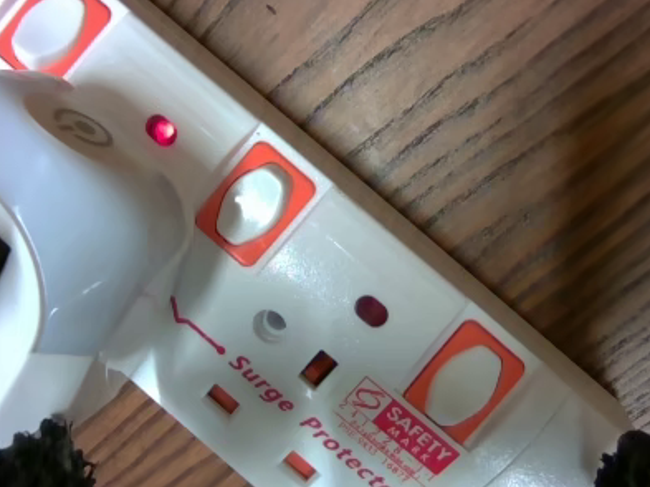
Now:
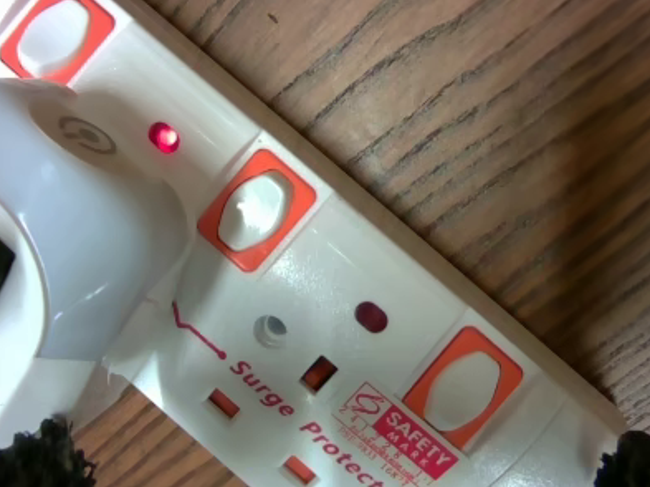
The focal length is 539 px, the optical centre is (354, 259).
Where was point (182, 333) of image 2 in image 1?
[181, 328]
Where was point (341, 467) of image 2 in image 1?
[341, 463]
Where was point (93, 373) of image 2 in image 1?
[90, 368]
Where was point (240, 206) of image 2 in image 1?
[238, 199]
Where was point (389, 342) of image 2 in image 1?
[389, 336]
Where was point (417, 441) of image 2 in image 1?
[418, 436]
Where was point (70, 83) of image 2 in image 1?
[66, 75]
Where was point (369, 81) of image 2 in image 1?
[369, 73]
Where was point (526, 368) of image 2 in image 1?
[528, 362]
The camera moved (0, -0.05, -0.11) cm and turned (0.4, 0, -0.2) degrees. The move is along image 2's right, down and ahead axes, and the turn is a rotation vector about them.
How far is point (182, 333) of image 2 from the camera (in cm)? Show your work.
In image 1: (181, 328)
Lens distortion: small
With the camera's turn undone = (181, 328) rotated by (-0.4, 0, 0.2) degrees = (181, 331)
Shift in y = 331 − 333 = -2 px, too small to triangulate
Depth by eye ≈ 11.5 cm
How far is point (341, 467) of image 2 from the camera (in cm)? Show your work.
In image 1: (341, 463)
Lens distortion: small
With the camera's turn undone = (341, 463) rotated by (-0.4, 0, 0.2) degrees = (340, 467)
Shift in x = 340 − 341 = -1 px, too small to triangulate
Depth by eye ≈ 11.4 cm
